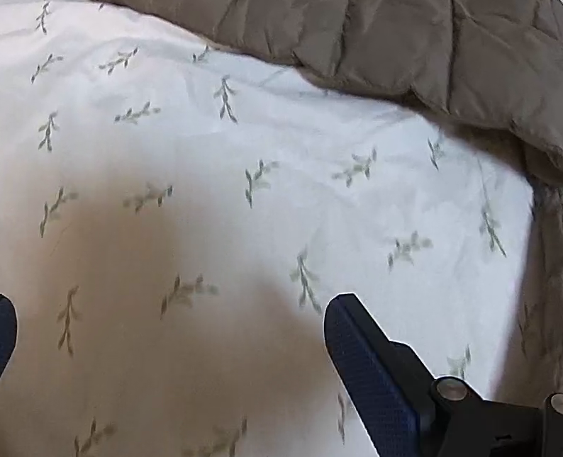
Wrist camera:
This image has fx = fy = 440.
[INFO] the outstretched sleeve at [317, 18] depth: 9 inches
[INFO] real distance the leaf-print sheet at [33, 166] to the outstretched sleeve at [317, 18]: 7 inches
[INFO] larger camera distance the spot at [405, 11] or the leaf-print sheet at [33, 166]: The spot at [405, 11]
[INFO] the spot at [199, 290] / the spot at [478, 210] distance: 6 inches
[INFO] distance from the spot at [405, 11] to the spot at [101, 10]: 8 inches
[INFO] distance between the spot at [410, 9] and the spot at [271, 417]: 9 inches
